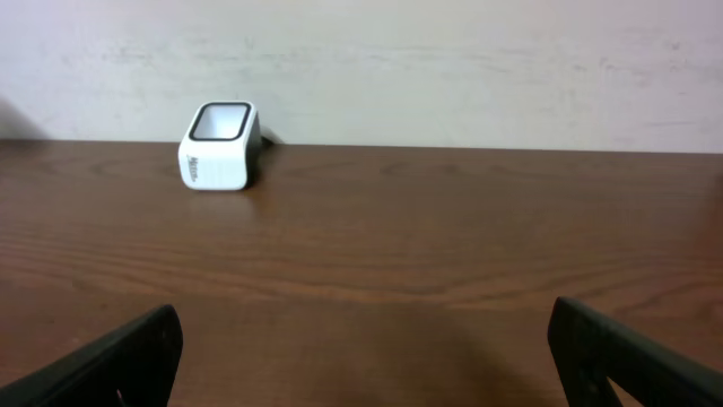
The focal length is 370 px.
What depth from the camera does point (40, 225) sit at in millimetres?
423

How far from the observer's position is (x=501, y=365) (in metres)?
0.266

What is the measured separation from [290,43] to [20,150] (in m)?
0.498

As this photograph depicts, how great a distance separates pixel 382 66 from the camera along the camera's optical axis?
1.770 feet

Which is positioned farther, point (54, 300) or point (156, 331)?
point (54, 300)

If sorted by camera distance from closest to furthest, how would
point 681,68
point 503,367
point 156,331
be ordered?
point 156,331 < point 503,367 < point 681,68

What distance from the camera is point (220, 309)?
1.036 ft

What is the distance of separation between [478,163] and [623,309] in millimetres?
289

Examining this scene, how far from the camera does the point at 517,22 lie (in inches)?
19.51

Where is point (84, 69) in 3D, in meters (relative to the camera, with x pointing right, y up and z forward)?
(-0.433, 0.209, 0.573)

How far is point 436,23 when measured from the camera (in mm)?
504

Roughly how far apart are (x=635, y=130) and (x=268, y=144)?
587 millimetres

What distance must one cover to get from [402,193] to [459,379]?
0.260 m

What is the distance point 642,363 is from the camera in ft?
0.214

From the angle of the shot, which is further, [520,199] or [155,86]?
[155,86]

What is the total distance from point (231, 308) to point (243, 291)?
0.85 inches

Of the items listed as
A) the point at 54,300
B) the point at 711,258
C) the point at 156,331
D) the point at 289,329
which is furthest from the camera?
the point at 711,258

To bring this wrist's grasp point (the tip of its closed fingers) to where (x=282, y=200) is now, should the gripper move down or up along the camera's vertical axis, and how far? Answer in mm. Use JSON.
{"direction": "up", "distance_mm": 37}

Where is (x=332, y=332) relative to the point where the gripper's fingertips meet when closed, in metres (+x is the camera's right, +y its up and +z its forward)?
(-0.020, -0.070, 0.198)

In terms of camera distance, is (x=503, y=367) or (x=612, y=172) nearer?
(x=503, y=367)

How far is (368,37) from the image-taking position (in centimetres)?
52.0

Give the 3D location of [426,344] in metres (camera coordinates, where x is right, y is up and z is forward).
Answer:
(0.053, -0.110, 0.283)

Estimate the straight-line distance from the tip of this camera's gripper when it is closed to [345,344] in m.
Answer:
0.203

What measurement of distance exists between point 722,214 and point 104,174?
81.3 cm

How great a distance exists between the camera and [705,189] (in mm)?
481

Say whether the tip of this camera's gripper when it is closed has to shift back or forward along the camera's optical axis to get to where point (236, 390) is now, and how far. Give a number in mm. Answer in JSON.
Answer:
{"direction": "forward", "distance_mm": 158}

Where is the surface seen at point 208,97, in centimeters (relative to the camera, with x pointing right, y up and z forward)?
(-23.9, 16.6, 58.4)
